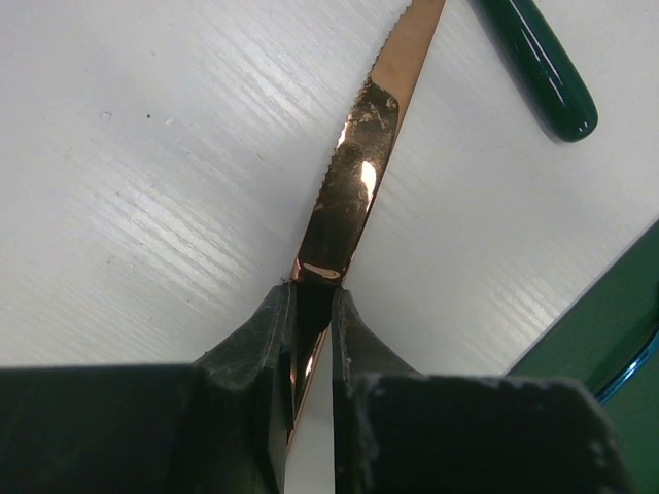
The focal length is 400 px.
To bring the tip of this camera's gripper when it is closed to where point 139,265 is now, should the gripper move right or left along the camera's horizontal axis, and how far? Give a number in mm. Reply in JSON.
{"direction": "left", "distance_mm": 65}

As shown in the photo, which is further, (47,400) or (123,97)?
(123,97)

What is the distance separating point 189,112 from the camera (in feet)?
0.44

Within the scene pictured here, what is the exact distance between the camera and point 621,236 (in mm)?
155

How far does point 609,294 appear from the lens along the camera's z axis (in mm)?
160

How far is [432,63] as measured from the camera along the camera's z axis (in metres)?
0.14

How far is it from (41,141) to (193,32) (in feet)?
0.20

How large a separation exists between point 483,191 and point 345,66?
2.61 inches

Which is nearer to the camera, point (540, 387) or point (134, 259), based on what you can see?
point (540, 387)

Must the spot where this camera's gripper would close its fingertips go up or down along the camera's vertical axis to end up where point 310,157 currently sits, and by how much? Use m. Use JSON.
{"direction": "up", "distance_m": 0.049}

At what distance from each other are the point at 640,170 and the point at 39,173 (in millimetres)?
216

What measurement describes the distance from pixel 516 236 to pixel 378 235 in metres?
0.05

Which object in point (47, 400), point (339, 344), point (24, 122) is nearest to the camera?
point (47, 400)

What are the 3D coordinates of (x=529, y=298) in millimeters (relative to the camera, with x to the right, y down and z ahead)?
(77, 19, 158)

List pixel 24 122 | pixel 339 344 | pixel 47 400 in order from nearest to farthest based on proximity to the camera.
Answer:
pixel 47 400 → pixel 339 344 → pixel 24 122

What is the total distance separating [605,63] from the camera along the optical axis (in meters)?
0.14

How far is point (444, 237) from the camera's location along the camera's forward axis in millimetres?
150

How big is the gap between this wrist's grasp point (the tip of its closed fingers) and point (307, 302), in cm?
2.8

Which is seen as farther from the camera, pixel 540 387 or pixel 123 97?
pixel 123 97

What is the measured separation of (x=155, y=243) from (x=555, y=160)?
148mm

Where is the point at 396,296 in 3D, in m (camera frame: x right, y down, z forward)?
(0.024, 0.018, 0.154)

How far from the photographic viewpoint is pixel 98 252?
142 mm

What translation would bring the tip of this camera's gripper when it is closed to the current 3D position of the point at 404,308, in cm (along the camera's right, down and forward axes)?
(3.2, 0.6, 0.6)

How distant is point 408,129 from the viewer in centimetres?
14.1

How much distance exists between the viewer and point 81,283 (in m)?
0.14

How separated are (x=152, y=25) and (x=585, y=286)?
0.600ft

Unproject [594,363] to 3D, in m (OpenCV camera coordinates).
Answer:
(0.109, 0.047, 0.166)
